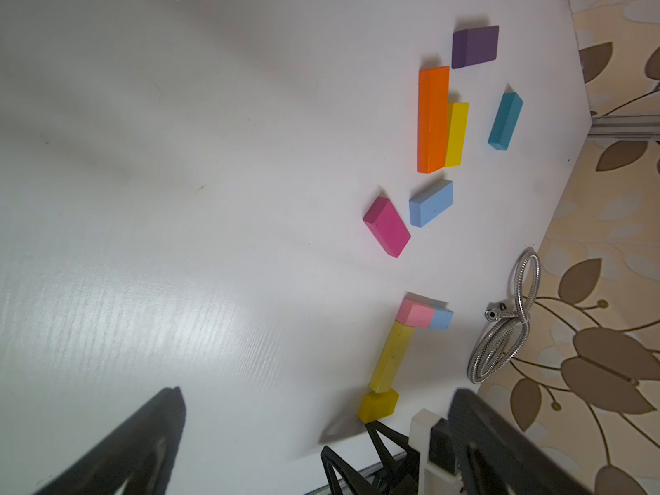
Comparing how far the surface at (196, 397) and the surface at (436, 241) are from the camera, the farther is the surface at (436, 241).
The z-distance from the camera to the surface at (30, 337) is 14.0 centimetres.
From the camera's viewpoint, the closer of the surface at (637, 168) and the surface at (290, 420) is the surface at (290, 420).
Measured from the camera, the surface at (635, 461) is 53.7 centimetres away.
The surface at (637, 168) lies at a distance from the surface at (414, 186) of about 65.2 centimetres.
